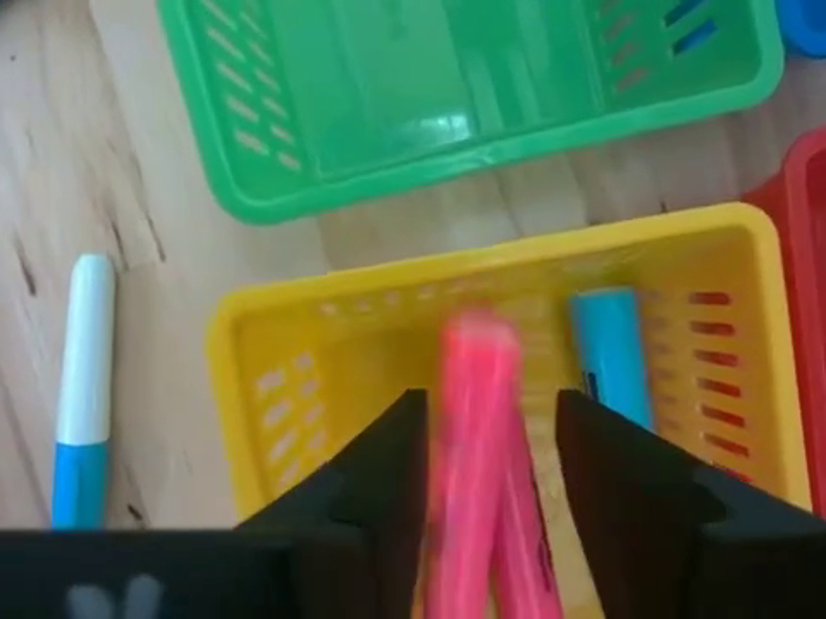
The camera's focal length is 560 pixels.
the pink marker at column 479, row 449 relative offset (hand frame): 0.003 meters left, 0.004 meters down, 0.009 meters back
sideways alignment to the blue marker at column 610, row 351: 0.034 meters right
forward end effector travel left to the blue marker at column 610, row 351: 0.038 meters
